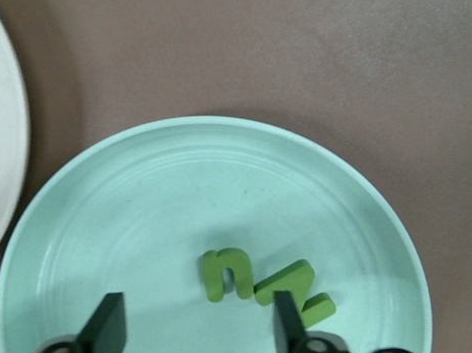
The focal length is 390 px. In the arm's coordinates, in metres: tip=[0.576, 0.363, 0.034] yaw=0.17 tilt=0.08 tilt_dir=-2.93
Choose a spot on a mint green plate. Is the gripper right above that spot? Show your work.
Mint green plate: at (169, 191)
Going straight down, the gripper lands at: (206, 281)
Gap right in the picture ≈ -0.018 m
Gap up in the picture ≈ 0.044 m
Picture right, in the arm's axes = (cos(yaw), sin(yaw)) = (cos(0.17), sin(0.17)) = (0.986, 0.169)
Picture up, in the arm's axes = (-sin(yaw), cos(yaw)) = (-0.169, 0.986)
Move = gap right × picture right + gap up × picture up = -0.018 × (0.986, 0.169) + 0.044 × (-0.169, 0.986) = (-0.025, 0.040) m
New position = tip + move = (0.576, 0.363) + (-0.025, 0.040) = (0.551, 0.403) m
Length of the move = √((-0.025)² + 0.040²) = 0.047 m
Lined up (within 0.02 m)? 0.047 ≥ 0.02, so no
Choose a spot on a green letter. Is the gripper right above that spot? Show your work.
Green letter: at (234, 259)
Going straight down, the gripper lands at: (206, 281)
Gap right in the picture ≈ 0.014 m
Gap up in the picture ≈ 0.011 m
Picture right, in the arm's axes = (cos(yaw), sin(yaw)) = (cos(0.17), sin(0.17)) = (0.986, 0.169)
Picture up, in the arm's axes = (-sin(yaw), cos(yaw)) = (-0.169, 0.986)
Move = gap right × picture right + gap up × picture up = 0.014 × (0.986, 0.169) + 0.011 × (-0.169, 0.986) = (0.012, 0.013) m
New position = tip + move = (0.576, 0.363) + (0.012, 0.013) = (0.588, 0.376) m
Length of the move = √(0.012² + 0.013²) = 0.018 m
Lined up (within 0.02 m)? 0.018 < 0.02, so yes
